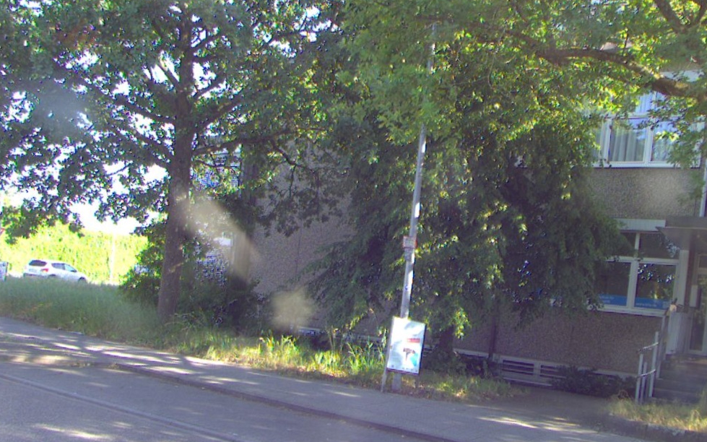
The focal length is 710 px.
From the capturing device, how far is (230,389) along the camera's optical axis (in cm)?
1053

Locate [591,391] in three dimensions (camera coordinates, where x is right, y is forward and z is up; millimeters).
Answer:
(5766, 16735, -3964)

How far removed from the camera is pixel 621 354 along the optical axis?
60.4ft

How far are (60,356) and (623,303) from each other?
13935 millimetres

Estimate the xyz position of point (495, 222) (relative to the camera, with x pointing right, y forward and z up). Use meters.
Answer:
(2.88, 14.38, -0.04)

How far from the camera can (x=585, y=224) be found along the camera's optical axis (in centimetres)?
1472

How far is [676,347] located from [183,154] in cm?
1180

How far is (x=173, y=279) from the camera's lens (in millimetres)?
16618

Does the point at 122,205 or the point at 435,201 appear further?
the point at 122,205

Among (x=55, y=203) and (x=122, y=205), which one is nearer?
(x=55, y=203)

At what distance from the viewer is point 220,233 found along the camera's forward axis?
926 inches

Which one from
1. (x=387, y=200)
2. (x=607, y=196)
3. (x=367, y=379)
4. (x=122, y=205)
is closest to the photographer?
(x=367, y=379)

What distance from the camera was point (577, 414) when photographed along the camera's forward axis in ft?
39.0

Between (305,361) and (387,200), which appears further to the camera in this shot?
(387,200)

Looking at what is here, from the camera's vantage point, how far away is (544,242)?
48.3ft

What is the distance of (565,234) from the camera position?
48.0ft

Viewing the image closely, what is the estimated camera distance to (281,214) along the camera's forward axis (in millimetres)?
22141

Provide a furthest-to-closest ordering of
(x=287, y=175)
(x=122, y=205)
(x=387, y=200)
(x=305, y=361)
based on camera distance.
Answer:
1. (x=287, y=175)
2. (x=122, y=205)
3. (x=387, y=200)
4. (x=305, y=361)

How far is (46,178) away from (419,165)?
34.9 ft

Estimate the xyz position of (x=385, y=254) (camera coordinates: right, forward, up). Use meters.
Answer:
(0.65, 14.51, -0.67)

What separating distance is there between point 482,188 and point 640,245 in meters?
6.85

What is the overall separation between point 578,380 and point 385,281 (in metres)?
6.38

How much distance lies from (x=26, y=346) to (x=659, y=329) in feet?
48.4
